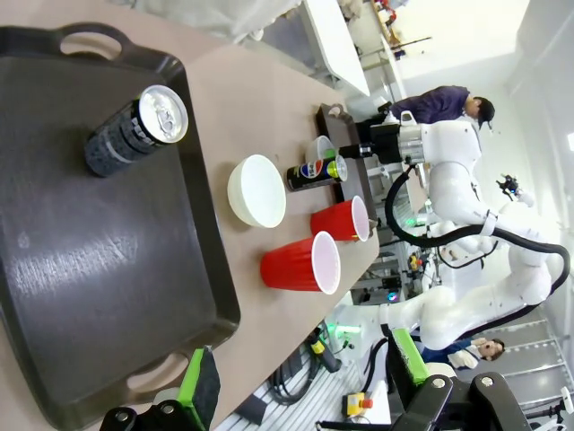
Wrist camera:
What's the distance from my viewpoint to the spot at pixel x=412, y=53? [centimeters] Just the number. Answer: 341.3
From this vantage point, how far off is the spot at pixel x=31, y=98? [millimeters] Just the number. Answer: 232
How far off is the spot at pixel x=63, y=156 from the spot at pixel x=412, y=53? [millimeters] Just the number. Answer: 4110
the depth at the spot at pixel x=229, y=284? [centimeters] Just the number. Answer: 41.4
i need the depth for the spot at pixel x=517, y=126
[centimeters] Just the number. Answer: 340.2
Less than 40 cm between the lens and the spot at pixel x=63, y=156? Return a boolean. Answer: true
